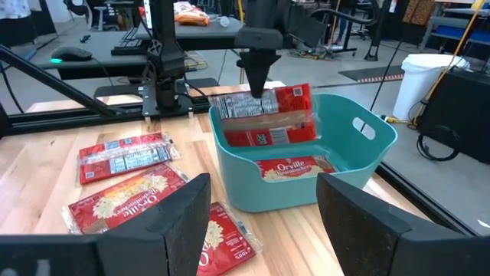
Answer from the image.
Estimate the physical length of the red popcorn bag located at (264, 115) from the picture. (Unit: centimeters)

Approximately 16.2 centimeters

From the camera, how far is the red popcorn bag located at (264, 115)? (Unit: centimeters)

Approximately 42.5 centimeters

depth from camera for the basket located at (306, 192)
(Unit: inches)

Approximately 14.7 inches

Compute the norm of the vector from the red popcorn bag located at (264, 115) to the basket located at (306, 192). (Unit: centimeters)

Approximately 14.4 centimeters

